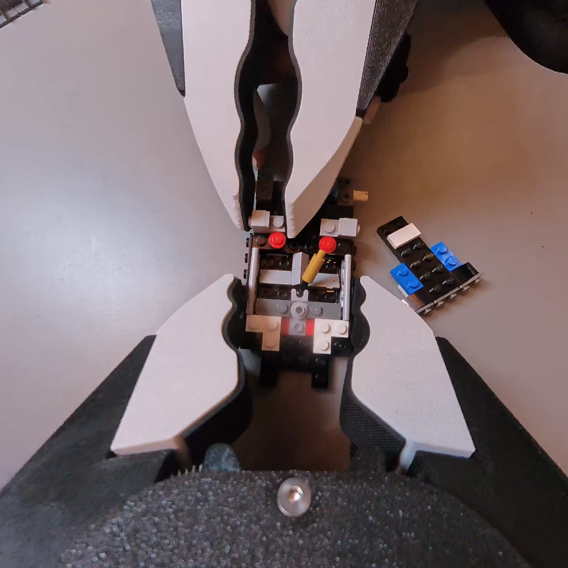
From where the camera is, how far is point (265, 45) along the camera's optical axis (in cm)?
11.8

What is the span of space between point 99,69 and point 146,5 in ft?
0.186

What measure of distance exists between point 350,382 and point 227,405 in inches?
1.24

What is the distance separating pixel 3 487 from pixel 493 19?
0.385 metres

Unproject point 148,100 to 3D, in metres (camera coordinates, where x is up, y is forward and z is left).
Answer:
(0.107, 0.181, 0.079)

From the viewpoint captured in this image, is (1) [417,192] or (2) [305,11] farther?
(1) [417,192]

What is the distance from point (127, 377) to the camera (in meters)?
0.076

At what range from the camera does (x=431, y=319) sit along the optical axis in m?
0.144

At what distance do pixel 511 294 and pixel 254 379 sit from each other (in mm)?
144

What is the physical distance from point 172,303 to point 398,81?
188mm

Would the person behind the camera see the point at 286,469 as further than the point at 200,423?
Yes

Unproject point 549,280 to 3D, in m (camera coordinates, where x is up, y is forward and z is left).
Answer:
(0.001, 0.149, -0.147)

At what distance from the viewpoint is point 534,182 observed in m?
0.166

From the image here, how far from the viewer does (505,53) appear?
0.192 metres

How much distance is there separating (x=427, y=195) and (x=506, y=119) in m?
0.078

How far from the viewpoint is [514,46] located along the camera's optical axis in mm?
194

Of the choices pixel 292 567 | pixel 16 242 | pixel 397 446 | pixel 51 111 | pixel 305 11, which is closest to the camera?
pixel 292 567

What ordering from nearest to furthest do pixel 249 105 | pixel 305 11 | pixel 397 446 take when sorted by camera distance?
pixel 397 446 < pixel 305 11 < pixel 249 105

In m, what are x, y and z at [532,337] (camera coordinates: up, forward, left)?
(-0.029, 0.141, -0.131)

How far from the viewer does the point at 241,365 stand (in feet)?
0.259

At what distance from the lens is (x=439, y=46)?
0.635ft

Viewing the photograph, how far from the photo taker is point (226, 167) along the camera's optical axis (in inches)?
4.90

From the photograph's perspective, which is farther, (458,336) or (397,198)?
(397,198)
